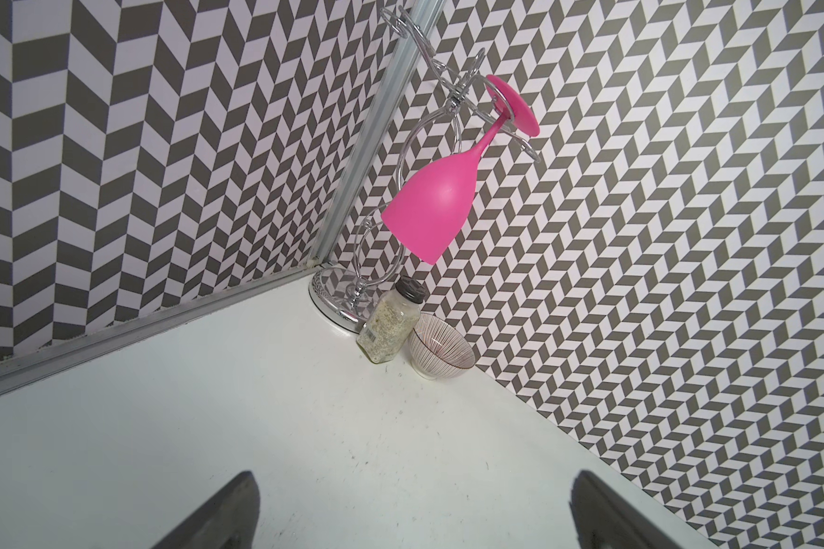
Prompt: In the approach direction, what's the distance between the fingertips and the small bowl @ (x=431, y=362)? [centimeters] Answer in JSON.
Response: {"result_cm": 30.8}

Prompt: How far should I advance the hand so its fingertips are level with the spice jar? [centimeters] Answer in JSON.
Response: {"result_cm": 30.1}

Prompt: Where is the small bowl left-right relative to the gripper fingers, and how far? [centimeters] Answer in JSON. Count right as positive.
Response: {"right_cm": 3.6}

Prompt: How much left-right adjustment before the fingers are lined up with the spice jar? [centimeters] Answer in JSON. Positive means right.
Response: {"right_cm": -2.3}

